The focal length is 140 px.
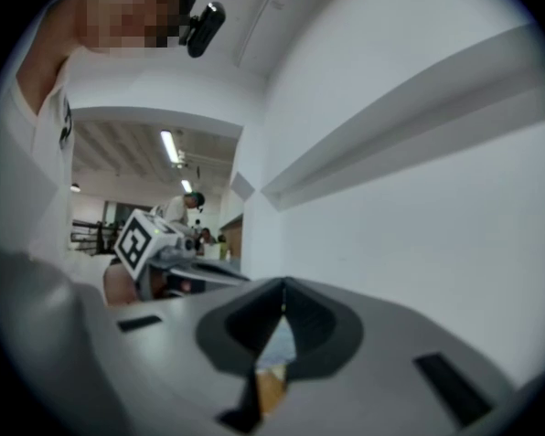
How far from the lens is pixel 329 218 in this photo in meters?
0.576

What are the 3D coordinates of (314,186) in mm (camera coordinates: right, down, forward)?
(214, -165, 682)

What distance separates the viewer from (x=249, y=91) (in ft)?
3.826

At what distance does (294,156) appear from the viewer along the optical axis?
0.580 meters

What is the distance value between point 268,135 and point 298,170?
519 mm

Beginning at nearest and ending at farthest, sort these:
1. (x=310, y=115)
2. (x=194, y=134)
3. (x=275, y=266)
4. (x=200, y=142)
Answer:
(x=310, y=115), (x=275, y=266), (x=194, y=134), (x=200, y=142)

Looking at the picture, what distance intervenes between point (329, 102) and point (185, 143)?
3.504 meters

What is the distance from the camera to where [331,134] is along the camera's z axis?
1.279 feet

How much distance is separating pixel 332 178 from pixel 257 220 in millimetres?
576

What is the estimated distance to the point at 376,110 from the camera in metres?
0.254

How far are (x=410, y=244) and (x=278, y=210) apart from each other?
0.838m

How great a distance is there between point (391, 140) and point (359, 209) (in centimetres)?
26.3

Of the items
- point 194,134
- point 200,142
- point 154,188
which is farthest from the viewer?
point 154,188

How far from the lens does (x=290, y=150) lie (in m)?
0.625

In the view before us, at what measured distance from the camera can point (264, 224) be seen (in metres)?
0.977

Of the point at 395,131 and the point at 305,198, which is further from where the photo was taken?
the point at 305,198

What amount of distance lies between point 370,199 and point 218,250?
2.021 metres

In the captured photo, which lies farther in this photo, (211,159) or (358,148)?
(211,159)

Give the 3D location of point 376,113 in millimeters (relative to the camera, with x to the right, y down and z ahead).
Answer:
(286, -291, 266)

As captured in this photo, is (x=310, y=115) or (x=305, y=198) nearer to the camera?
(x=310, y=115)

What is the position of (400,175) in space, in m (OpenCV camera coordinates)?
(0.378, -0.122, 0.302)

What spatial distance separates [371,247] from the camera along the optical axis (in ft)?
1.272

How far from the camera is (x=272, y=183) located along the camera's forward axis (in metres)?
0.849
